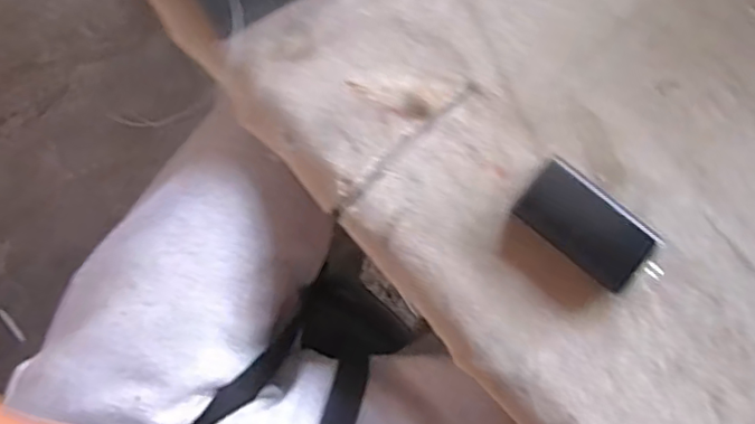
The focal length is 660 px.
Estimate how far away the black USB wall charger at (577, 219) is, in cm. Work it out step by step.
Opposite edges: (530, 180), (642, 269)
Actual size: about 8.9 cm
Size in the image = sqrt((642 - 530)^2 + (269 - 180)^2) = 143 px
Depth = focal length * actual size / size in the image = 660 * 8.9 / 143 = 41.1 cm
